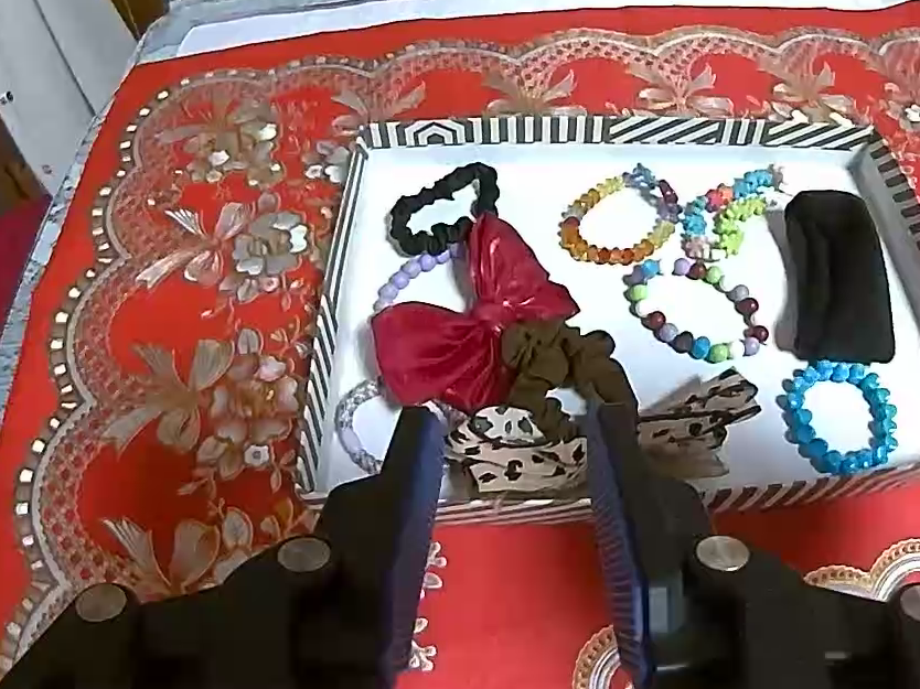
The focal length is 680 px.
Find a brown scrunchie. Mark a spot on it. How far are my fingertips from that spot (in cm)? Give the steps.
Where the fingertips would meet: at (516, 428), depth ≈ 13.1 cm
Brown scrunchie: at (549, 355), depth ≈ 30.6 cm
Ahead = object depth - fingertip depth = 30.6 - 13.1 = 17.5 cm
Right of the fingertips ≈ 1.5 cm
Down from the fingertips ≈ 1.2 cm
Total distance = √(ahead² + right² + down²) = √(17.5² + 1.5² + 1.2²) = 17.6 cm
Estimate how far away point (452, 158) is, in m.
0.41
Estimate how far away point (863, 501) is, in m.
0.28
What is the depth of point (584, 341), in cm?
31.3
